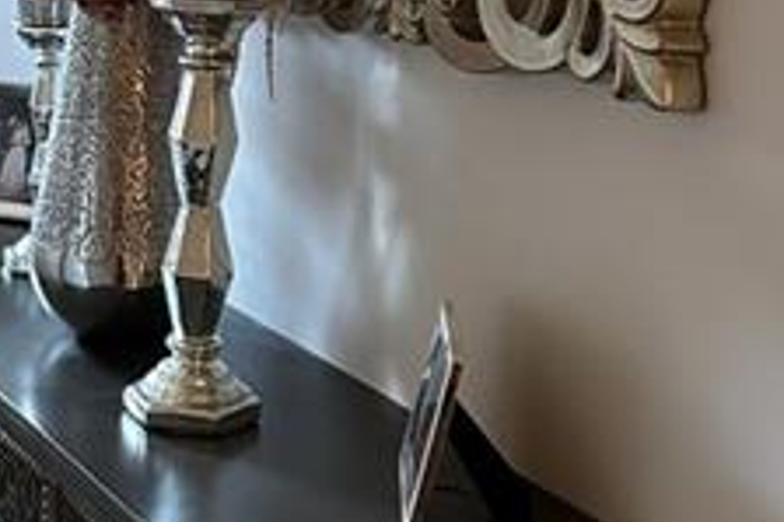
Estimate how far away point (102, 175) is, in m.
2.09
